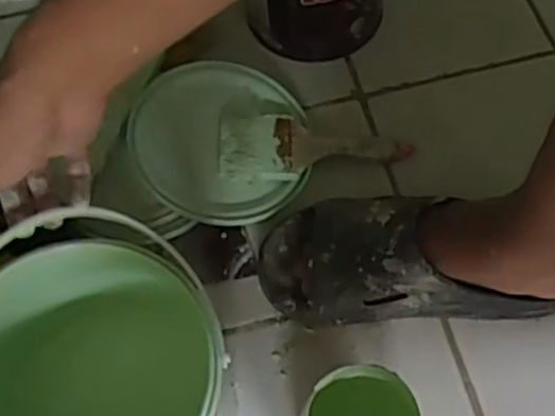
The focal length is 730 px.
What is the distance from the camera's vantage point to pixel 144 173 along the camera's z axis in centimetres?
68.0

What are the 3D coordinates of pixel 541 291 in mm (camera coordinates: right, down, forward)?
(216, 68, 597)

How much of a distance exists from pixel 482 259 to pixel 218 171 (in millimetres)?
257

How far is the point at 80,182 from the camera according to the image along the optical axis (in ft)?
1.612

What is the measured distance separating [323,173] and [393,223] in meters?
0.125

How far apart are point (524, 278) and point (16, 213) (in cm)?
38.5

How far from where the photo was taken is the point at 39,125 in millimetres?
383

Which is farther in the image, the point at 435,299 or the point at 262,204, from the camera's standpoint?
the point at 262,204

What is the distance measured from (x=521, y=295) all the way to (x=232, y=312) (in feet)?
0.810

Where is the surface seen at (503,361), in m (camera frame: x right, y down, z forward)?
(0.195, 0.132, 0.629)

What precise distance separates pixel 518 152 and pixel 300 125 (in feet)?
0.710

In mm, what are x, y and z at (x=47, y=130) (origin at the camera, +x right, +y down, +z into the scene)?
(-122, -41, 386)

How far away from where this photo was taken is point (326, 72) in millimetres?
773

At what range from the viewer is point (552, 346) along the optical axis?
62.7 centimetres

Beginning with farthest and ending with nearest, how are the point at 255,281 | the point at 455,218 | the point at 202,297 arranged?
the point at 255,281, the point at 455,218, the point at 202,297

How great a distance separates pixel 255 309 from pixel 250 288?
2.1 centimetres

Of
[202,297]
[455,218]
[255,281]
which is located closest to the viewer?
[202,297]

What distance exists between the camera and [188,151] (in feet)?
2.265

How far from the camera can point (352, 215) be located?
0.619 metres

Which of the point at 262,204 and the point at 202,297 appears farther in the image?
the point at 262,204

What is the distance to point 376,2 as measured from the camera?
737 mm

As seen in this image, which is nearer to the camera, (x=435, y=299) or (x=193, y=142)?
(x=435, y=299)

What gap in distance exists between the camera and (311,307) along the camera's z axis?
0.615 m
